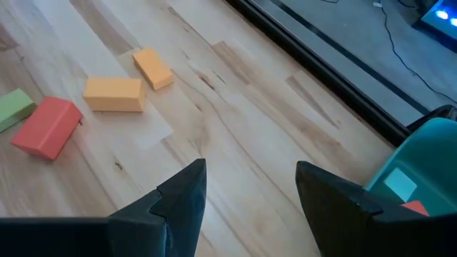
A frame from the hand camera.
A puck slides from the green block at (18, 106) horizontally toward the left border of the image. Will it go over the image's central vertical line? no
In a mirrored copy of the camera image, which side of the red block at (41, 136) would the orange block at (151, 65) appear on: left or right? left
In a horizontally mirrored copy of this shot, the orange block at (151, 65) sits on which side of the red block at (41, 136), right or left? left
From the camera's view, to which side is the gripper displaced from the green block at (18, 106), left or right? right
